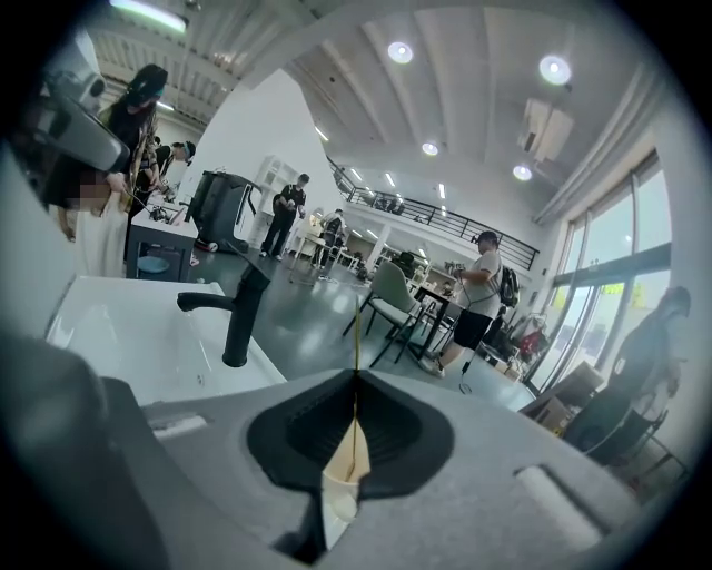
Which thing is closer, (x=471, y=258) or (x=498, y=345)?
(x=498, y=345)

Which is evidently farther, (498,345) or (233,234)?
(498,345)

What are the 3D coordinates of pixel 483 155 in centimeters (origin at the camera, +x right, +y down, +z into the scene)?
(424.0, -441.8, 399.4)

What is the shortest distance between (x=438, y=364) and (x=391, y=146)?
7430 mm

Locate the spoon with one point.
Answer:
[356, 327]

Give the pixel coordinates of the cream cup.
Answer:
[346, 474]

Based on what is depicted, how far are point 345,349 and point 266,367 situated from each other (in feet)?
3.846

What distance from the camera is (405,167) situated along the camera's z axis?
547.3cm

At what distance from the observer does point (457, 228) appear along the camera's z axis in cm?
516.1

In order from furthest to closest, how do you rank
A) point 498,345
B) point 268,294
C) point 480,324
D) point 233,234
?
point 498,345 → point 233,234 → point 268,294 → point 480,324

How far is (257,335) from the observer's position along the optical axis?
3.383 ft

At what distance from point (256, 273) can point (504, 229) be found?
21.590 ft

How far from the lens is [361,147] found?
591.8 cm

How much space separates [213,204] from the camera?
5.436 feet

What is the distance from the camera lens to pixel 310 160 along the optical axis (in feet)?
11.278

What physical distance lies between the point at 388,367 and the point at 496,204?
6319 mm

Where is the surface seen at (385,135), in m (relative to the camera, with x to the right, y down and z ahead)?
(1.010, -5.596, 4.936)

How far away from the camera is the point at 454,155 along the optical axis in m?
4.802

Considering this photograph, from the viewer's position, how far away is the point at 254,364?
0.264 metres
